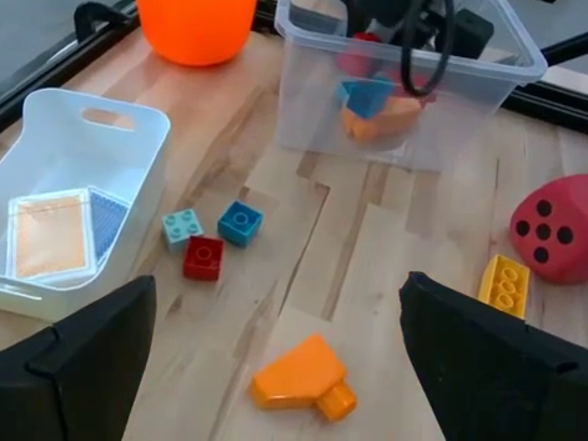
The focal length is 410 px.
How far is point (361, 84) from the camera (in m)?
0.39
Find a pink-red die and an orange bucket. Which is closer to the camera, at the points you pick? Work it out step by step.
Pink-red die: pixel (573, 221), depth ≈ 36.5 cm
Orange bucket: pixel (195, 21), depth ≈ 49.7 cm
Compare the depths: 36.5 < 49.7
Closer: pink-red die
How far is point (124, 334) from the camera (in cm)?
8.4
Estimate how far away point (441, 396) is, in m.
0.09
